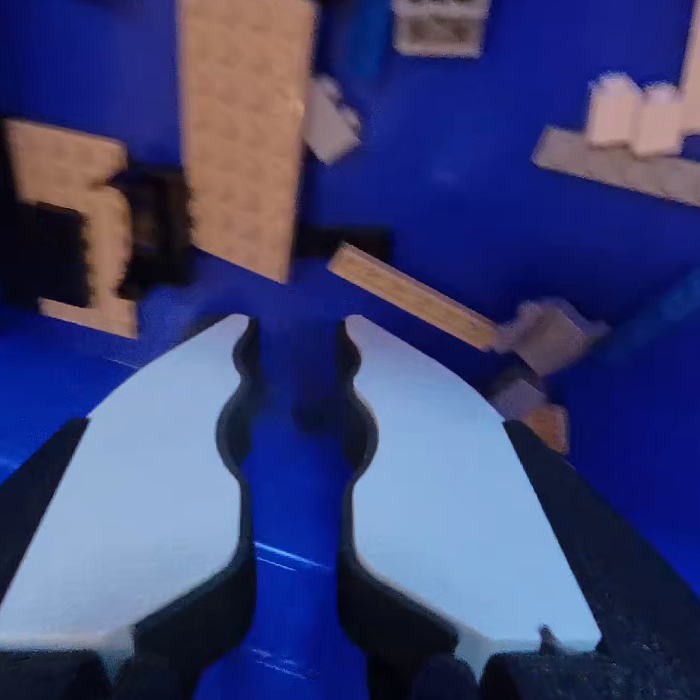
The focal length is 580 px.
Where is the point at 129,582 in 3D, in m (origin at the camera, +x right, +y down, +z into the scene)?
(-0.027, 0.028, 0.066)

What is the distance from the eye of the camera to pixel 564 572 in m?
0.073

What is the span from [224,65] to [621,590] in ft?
0.410

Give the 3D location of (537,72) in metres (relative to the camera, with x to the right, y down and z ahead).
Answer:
(0.037, -0.057, 0.125)

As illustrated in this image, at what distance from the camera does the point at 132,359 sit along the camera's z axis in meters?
0.196

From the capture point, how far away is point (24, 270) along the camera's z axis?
17.6 cm

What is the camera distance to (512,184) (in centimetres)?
13.9

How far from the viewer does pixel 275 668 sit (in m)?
0.142

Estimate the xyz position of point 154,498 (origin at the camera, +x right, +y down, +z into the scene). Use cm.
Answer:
(-2.8, 2.1, 7.8)

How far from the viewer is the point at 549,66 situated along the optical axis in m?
0.124

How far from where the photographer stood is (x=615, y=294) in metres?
0.152

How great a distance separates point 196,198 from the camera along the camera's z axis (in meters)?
0.151

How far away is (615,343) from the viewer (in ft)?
0.511
